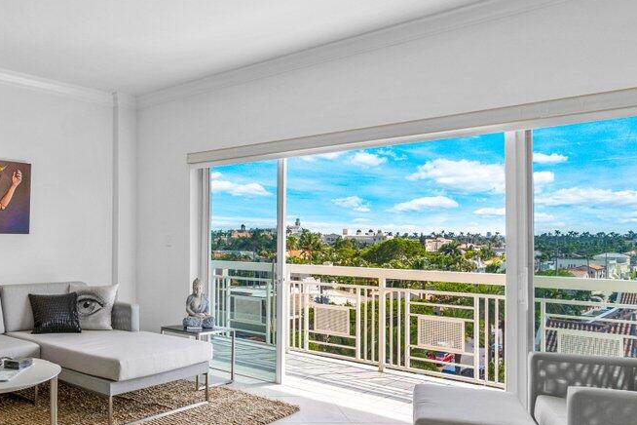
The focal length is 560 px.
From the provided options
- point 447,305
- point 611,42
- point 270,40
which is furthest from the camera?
point 447,305

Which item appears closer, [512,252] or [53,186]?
[512,252]

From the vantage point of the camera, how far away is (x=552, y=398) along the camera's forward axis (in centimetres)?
298

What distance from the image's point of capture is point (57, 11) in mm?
3350

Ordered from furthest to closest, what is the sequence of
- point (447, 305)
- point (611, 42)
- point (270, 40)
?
point (447, 305) > point (270, 40) > point (611, 42)

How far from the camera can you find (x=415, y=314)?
539 centimetres

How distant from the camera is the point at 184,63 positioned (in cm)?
456

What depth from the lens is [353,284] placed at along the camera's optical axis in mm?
5712

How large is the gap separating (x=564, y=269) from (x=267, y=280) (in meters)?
2.19

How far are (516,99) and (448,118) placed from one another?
1.29 feet

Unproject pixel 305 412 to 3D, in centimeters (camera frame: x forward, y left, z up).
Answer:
(394, 11, -144)

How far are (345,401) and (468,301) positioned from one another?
4.98 ft

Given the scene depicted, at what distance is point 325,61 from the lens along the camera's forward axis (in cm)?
438

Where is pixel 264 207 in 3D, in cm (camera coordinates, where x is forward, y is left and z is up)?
(485, 50, 4)

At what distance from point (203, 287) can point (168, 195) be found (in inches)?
39.0

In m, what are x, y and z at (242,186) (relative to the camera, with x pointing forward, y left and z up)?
(5.01, 0.71, 0.22)

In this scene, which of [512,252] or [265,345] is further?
[265,345]

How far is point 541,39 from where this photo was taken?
11.9 ft

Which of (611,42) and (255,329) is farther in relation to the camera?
(255,329)

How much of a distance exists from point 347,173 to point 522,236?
2.89 meters

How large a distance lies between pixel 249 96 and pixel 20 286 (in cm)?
254

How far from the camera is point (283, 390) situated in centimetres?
452

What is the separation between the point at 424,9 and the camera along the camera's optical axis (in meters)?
3.75
